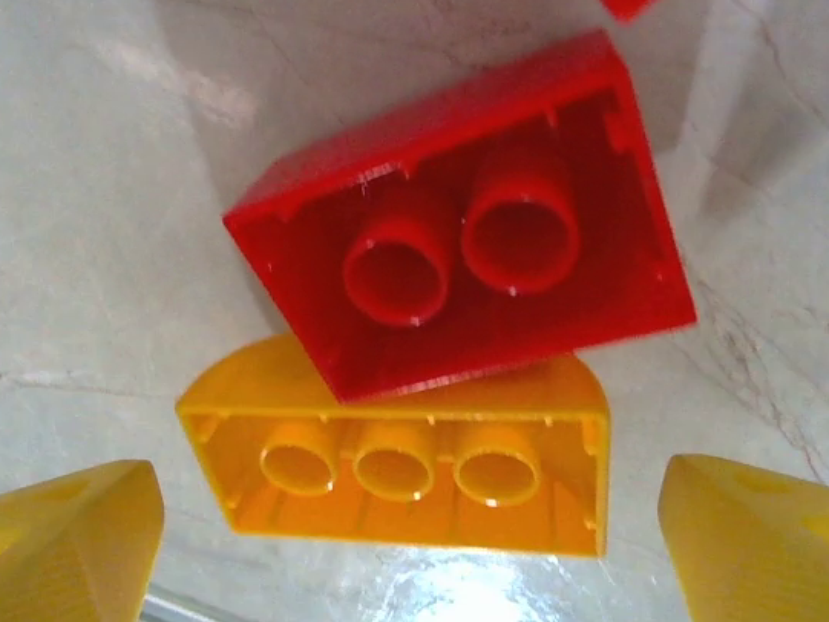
From the tips of the fingers, how far is it to the yellow brick at (406, 468)?
0.3cm.

What's the distance between the gripper's fingertips and the red brick at (468, 222)?
4.7cm.

